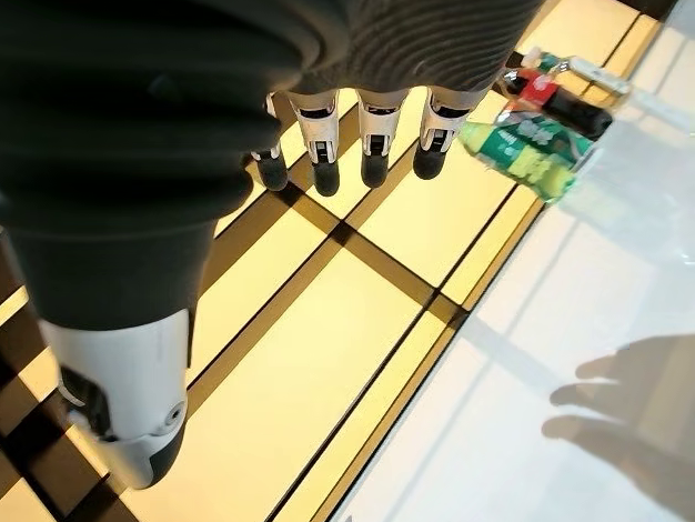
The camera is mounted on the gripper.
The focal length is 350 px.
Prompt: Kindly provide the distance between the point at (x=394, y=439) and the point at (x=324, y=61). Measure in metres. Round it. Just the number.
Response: 0.47

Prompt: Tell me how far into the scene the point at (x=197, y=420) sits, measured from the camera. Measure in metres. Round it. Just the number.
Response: 0.49

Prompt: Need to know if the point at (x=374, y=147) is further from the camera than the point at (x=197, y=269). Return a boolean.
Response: True

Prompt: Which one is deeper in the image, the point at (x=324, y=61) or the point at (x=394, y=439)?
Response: point at (x=394, y=439)

